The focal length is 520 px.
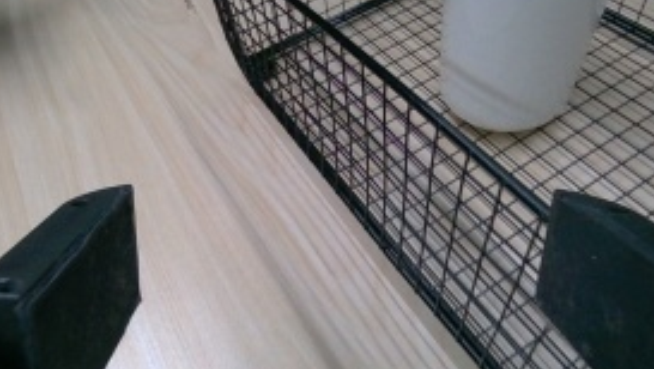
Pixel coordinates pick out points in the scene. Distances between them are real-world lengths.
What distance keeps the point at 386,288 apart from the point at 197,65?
0.206 metres

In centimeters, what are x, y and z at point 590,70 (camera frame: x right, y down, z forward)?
(14.7, -6.4, 30.2)

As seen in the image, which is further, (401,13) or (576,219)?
(401,13)

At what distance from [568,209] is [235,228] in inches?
7.88

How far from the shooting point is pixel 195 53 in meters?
0.359

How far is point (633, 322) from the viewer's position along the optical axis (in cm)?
7.4

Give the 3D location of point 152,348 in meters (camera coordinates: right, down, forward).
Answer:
(-0.078, 0.073, 0.227)

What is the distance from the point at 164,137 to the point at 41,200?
78 mm

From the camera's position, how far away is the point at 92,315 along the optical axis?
75mm

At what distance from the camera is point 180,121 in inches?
12.48

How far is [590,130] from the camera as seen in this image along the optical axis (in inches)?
10.82

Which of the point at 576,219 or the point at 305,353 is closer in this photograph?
the point at 576,219

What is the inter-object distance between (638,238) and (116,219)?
0.077 m

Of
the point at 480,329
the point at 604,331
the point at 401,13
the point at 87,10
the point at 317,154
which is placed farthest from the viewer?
the point at 87,10

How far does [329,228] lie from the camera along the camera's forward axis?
258mm

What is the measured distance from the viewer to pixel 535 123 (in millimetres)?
264

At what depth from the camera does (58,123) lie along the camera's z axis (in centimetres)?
32.8

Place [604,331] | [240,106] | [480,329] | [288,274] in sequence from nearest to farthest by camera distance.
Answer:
[604,331], [480,329], [288,274], [240,106]

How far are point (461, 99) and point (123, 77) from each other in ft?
0.745

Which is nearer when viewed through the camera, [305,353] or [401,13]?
[305,353]

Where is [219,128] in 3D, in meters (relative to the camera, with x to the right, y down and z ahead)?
(-0.065, -0.034, 0.309)

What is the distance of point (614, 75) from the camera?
297 millimetres
